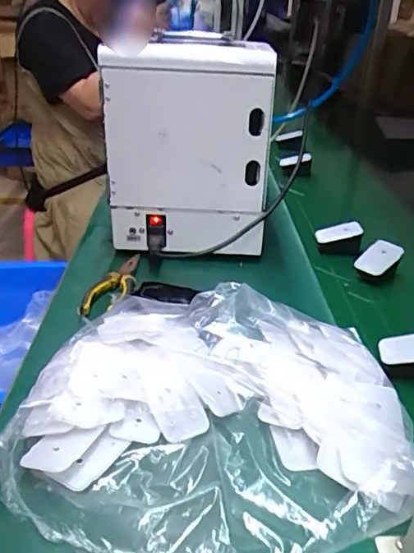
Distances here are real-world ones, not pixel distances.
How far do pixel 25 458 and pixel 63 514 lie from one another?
0.190 feet

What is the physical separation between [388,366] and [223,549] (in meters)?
0.27

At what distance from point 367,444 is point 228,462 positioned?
114mm

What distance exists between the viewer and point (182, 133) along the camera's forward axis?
66.8 cm

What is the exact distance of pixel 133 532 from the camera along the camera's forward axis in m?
0.35

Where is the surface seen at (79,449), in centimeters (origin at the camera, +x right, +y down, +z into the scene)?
(-10.2, 13.8, 40.7)

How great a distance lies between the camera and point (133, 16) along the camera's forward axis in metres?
1.41

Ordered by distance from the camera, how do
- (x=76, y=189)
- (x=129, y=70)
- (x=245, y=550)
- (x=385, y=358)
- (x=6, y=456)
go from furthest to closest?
1. (x=76, y=189)
2. (x=129, y=70)
3. (x=385, y=358)
4. (x=6, y=456)
5. (x=245, y=550)

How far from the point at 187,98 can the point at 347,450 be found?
0.45m

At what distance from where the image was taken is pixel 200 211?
713 millimetres

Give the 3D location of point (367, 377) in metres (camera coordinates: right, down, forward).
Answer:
(0.150, 0.094, 0.472)

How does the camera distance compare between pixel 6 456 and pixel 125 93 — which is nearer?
pixel 6 456

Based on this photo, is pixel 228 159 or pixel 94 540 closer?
pixel 94 540

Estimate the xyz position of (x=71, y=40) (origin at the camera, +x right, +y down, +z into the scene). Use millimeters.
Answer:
(-339, -592, 1340)

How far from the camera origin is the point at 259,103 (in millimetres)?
634

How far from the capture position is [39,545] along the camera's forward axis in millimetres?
351

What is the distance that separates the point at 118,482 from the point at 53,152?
1239 millimetres

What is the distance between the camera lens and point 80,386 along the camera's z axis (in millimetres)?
449

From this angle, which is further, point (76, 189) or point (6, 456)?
point (76, 189)

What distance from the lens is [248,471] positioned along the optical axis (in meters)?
0.41

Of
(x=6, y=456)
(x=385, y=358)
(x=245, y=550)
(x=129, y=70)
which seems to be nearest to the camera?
(x=245, y=550)

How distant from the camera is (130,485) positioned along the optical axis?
395mm

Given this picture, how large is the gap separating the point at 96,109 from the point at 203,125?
2.473ft
